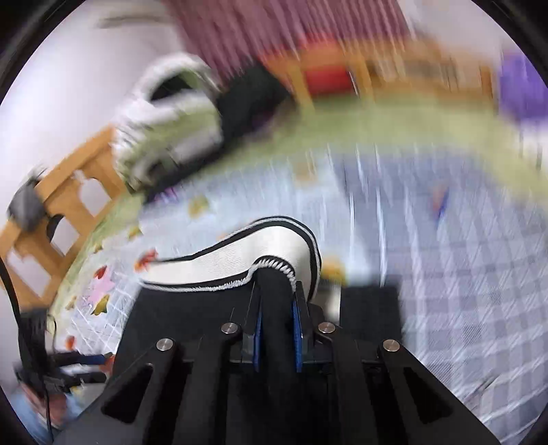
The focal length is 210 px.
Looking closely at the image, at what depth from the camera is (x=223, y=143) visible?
24.43 inches

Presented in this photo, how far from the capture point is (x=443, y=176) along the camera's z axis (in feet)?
0.924

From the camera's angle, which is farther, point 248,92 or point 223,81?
point 223,81

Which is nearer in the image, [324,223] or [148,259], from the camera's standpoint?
[324,223]

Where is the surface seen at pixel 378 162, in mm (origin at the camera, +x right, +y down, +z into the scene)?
(200, -141, 368)

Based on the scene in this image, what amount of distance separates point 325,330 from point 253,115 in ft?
2.279

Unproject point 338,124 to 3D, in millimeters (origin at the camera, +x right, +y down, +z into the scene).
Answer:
(187, -335, 572)

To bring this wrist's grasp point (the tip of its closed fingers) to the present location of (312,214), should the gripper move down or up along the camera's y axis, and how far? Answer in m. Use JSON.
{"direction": "up", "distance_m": 0.065}

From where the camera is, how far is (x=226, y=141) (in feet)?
2.030

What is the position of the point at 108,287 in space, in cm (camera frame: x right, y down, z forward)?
(-40.6, 13.1, 37.3)

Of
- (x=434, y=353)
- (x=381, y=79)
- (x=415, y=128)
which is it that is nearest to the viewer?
(x=434, y=353)

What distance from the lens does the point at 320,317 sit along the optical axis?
0.088 m

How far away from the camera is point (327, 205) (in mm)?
324

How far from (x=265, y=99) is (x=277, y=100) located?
6.6cm

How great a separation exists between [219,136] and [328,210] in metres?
0.480

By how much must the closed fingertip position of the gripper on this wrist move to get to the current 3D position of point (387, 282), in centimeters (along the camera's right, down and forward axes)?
(12.0, 1.8, 7.7)

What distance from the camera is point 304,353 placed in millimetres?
69

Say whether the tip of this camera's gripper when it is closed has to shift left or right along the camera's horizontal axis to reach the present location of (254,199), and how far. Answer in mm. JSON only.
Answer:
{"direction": "left", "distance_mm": 44}

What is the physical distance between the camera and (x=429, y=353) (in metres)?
0.135

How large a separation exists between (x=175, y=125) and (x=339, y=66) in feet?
4.317

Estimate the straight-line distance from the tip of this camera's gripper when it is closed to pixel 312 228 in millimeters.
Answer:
184

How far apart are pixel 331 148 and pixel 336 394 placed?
1.622 feet

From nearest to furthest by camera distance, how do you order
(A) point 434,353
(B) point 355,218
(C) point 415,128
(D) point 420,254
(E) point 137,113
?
(A) point 434,353 < (D) point 420,254 < (B) point 355,218 < (C) point 415,128 < (E) point 137,113

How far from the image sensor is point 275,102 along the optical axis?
0.654 m

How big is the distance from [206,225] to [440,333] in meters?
0.402

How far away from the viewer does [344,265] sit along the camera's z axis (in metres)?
0.241

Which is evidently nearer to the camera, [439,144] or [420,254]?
[420,254]
